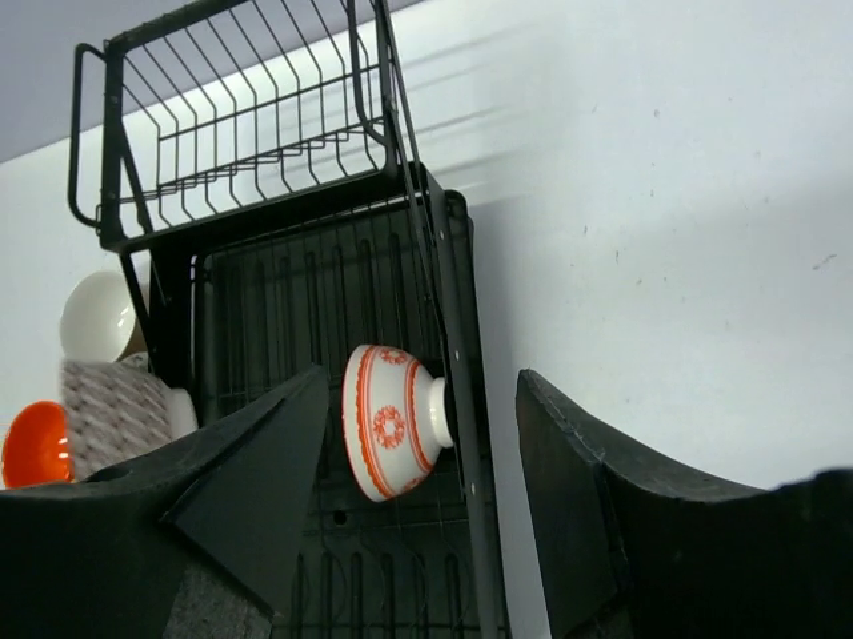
Could you estimate how far the white bowl near (392, 409) is from the fingertips of the gripper? In millimeters, please. Roughly is fine. 198 millimetres
In this image, how far are the gripper's fingertips from the dish rack near (285, 212)? In millimeters, please. Roughly is fine. 330 millimetres
